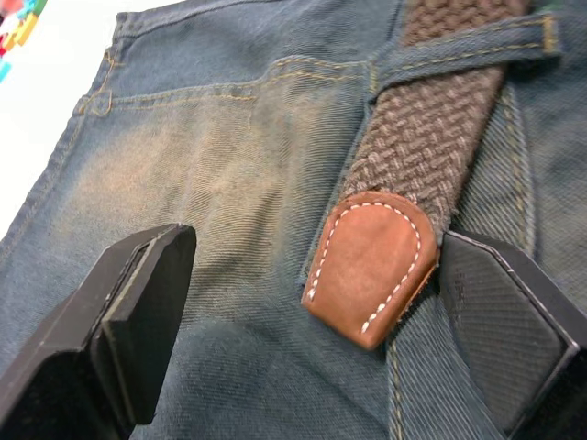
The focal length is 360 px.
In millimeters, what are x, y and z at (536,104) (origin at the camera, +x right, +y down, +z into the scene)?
(69, -32, 100)

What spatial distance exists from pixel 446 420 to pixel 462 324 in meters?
0.021

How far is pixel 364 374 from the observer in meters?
0.092

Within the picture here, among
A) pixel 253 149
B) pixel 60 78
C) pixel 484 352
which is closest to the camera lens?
pixel 484 352

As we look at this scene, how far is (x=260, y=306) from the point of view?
0.369 feet

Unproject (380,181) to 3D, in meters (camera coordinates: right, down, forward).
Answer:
(0.026, -0.011, 0.105)

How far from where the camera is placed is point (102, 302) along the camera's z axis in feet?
0.197

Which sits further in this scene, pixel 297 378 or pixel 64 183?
pixel 64 183

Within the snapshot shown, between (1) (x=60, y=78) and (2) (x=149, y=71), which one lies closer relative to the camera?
(2) (x=149, y=71)

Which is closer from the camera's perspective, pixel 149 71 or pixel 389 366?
pixel 389 366

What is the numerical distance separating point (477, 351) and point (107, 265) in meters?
0.076

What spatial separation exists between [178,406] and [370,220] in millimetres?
79

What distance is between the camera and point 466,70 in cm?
10.7

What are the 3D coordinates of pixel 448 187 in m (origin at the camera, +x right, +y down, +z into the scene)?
(0.042, -0.009, 0.096)

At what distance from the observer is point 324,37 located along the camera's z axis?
160mm

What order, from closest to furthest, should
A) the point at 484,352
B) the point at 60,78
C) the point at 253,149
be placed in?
1. the point at 484,352
2. the point at 253,149
3. the point at 60,78

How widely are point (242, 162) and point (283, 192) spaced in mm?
30

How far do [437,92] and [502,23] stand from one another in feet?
0.084

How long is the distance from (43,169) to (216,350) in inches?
8.80

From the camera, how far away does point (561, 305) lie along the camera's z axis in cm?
6.1

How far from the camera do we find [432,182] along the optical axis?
9.8 cm

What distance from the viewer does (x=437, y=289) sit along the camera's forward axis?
9.5 centimetres

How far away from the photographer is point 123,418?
63 mm
